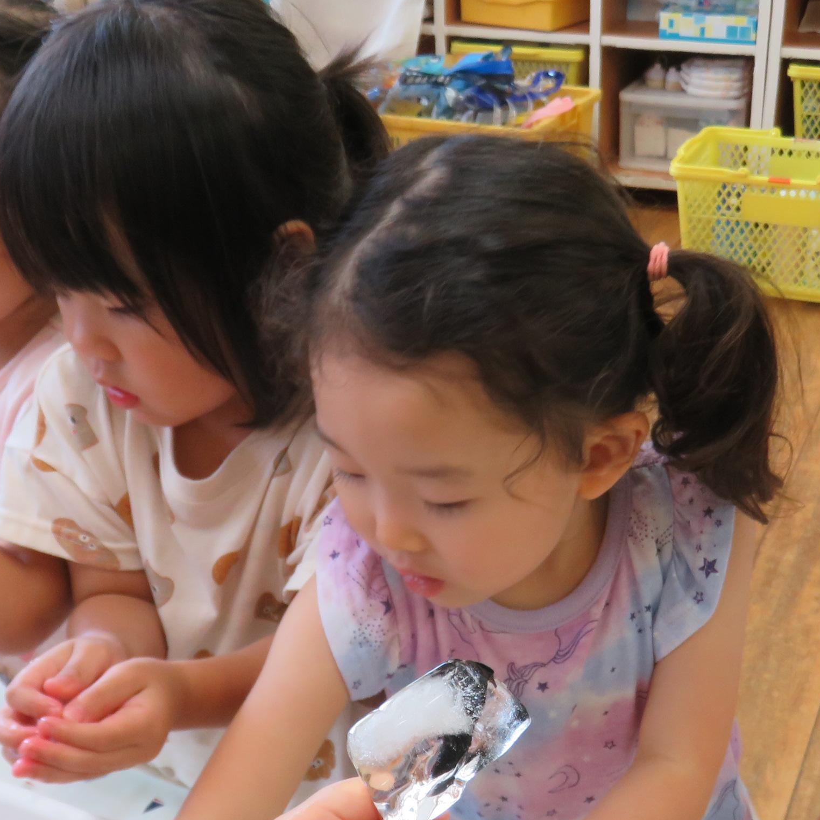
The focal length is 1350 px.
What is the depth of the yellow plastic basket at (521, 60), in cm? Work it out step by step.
Edge pixels: (449, 55), (588, 63)
Real size ≈ 34.1 cm
Size in the image = √((588 - 449)² + (63 - 55)²) = 139 px
Depth = focal length × real size / size in the image = 1350 × 34.1 / 139 = 331.2 cm
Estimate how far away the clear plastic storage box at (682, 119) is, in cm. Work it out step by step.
Edge pixels: (619, 104), (746, 124)
Real size ≈ 31.8 cm
Size in the image = √((746 - 619)² + (124 - 104)²) = 129 px
Depth = focal length × real size / size in the image = 1350 × 31.8 / 129 = 332.8 cm
